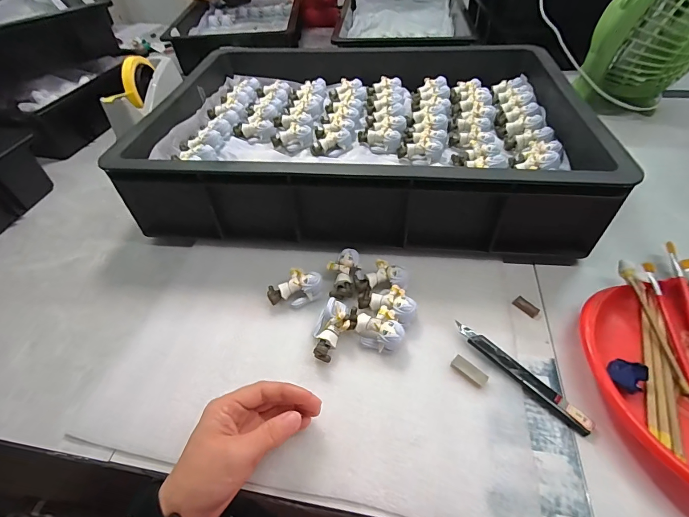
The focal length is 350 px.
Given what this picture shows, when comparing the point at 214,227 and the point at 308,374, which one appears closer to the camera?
the point at 308,374

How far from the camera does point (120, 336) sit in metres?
0.396

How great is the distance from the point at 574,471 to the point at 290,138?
0.518 metres

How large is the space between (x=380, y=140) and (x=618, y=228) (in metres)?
0.350

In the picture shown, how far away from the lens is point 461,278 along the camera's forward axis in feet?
1.400

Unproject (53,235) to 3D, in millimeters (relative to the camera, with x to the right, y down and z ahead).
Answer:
(-424, -34, 515)

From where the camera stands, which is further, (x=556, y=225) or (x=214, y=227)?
(x=214, y=227)

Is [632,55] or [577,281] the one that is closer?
[577,281]

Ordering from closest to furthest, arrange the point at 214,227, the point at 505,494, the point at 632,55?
the point at 505,494 < the point at 214,227 < the point at 632,55

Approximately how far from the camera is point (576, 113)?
449mm

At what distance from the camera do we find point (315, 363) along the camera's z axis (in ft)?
1.186

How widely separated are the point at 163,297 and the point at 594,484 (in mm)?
462

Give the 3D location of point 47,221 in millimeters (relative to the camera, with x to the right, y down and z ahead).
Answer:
(-455, -57, 541)

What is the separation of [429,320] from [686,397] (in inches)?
9.14

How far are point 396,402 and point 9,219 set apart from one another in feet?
2.015

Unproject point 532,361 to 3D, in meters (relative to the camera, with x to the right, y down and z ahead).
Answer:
(0.190, 0.103, 0.356)

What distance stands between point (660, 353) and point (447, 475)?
0.245 m

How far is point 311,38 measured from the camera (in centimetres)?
101.6

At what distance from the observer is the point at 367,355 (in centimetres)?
36.4

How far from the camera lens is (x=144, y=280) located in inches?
17.37

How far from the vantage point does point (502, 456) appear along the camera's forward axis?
0.297 metres

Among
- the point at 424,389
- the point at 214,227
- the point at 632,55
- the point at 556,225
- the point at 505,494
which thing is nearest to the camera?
the point at 505,494

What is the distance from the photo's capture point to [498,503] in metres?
0.276
